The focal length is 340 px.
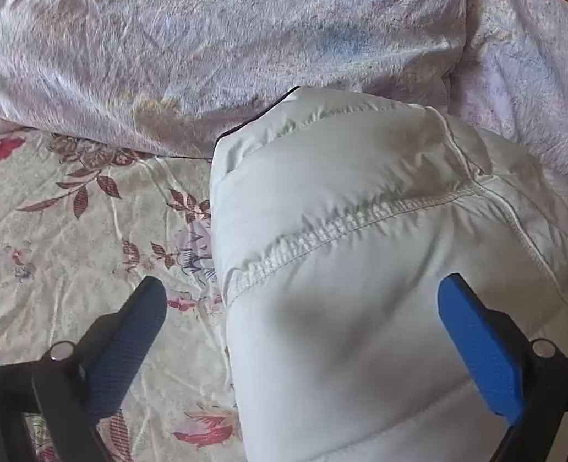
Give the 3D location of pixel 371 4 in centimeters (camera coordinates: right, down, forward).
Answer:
(8.4, -21.8, 26.7)

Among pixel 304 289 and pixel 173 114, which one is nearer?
pixel 304 289

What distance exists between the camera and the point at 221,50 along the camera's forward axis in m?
0.29

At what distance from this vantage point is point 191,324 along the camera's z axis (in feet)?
0.74

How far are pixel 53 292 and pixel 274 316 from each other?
0.19 meters

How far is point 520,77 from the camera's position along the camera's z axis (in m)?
0.31

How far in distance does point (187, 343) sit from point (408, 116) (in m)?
0.21

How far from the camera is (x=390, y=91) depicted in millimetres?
302

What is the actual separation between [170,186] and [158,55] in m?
0.13

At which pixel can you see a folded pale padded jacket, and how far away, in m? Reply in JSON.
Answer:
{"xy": [360, 268], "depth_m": 0.144}

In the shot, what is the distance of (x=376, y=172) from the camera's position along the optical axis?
168 mm

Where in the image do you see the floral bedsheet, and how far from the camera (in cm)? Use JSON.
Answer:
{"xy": [47, 246], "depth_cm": 23.6}

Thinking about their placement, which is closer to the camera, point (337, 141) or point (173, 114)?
point (337, 141)

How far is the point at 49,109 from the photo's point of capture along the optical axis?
0.29 metres

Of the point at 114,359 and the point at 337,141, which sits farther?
the point at 337,141

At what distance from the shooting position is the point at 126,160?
1.053 feet

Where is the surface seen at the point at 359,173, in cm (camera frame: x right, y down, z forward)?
(3.9, -2.9, 16.7)

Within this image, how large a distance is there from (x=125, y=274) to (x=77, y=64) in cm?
22.3

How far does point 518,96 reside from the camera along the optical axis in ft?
1.04
